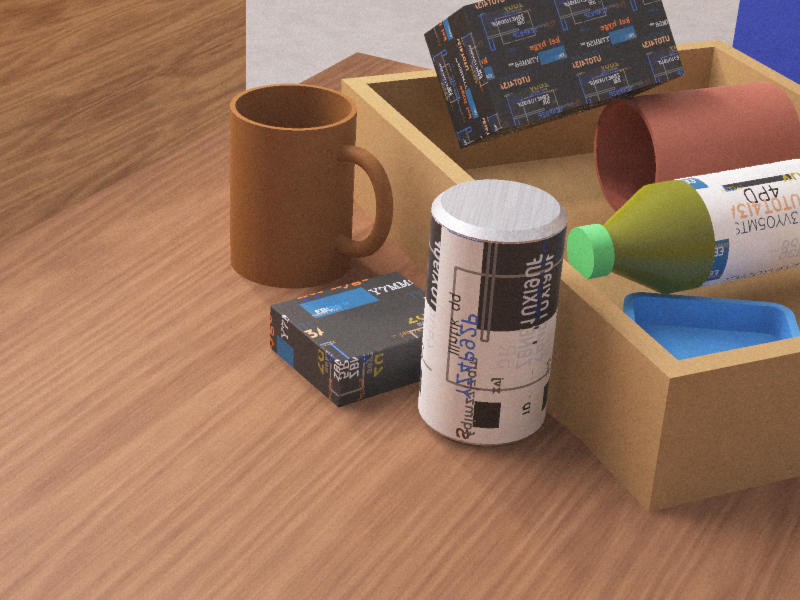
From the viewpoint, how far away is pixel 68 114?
115.2 cm

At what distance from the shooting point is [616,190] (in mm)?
1014

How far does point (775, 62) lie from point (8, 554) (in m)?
2.427

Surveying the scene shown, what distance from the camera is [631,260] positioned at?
2.780 feet

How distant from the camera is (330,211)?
2.921 ft

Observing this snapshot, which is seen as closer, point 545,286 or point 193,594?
point 193,594

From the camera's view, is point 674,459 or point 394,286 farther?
point 394,286

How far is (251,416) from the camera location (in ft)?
2.562

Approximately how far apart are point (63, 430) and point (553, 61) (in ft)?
1.230

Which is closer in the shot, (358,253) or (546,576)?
(546,576)

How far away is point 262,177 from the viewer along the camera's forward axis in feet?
2.867

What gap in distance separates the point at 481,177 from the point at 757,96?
194mm

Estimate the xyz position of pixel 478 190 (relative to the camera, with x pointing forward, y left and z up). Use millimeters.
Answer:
(747, -39, 54)

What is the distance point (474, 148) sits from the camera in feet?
3.481

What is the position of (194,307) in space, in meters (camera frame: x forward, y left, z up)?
(0.879, 0.119, -0.004)

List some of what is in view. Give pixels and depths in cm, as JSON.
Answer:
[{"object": "mug", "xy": [691, 135], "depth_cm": 95.6}]

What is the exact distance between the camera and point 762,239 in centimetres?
86.1

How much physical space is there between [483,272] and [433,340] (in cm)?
5.3
